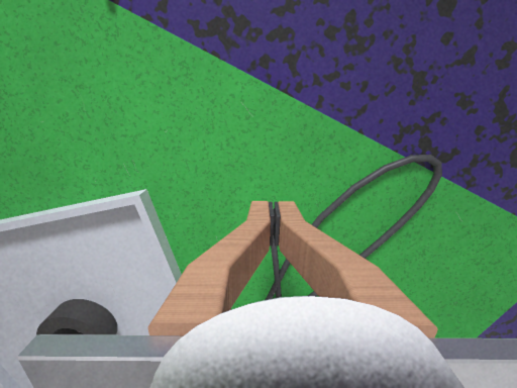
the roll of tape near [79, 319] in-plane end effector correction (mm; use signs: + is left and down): [152, 105]
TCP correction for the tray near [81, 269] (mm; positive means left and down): [154, 71]
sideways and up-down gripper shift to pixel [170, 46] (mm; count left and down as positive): [60, -88]
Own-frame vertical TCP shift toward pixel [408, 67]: up
